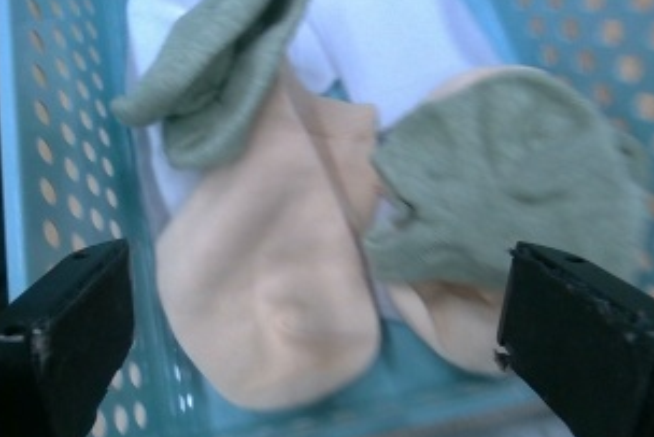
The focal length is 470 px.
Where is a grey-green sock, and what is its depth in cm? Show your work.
Pixel: (203, 89)
Edge pixels: (175, 24), (266, 96)
Size in the image = √((266 − 175)² + (96 − 24)²) = 116 px
Real size ≈ 4.0 cm
Distance = focal length × real size / size in the image = 470 × 4.0 / 116 = 16.2 cm
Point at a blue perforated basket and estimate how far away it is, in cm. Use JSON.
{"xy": [631, 39], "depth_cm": 15.2}
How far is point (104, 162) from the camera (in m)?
0.198
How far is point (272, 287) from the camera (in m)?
0.187
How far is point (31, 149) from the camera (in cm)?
14.7
